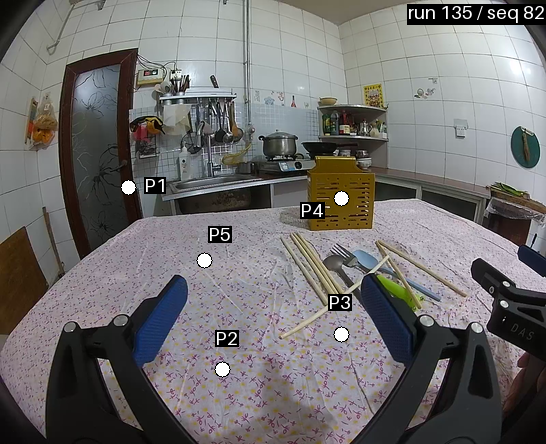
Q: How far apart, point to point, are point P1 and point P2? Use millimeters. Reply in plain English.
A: The distance from point P1 to point P2 is 1547 millimetres.
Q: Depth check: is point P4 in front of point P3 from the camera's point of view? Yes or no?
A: No
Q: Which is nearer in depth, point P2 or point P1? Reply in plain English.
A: From the camera's viewpoint, the closer of point P2 and point P1 is point P2.
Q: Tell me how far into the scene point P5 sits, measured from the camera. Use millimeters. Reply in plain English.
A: The image puts point P5 at a depth of 354 millimetres.
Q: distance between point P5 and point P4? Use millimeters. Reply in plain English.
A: Going straight from point P5 to point P4 covers 310 millimetres.
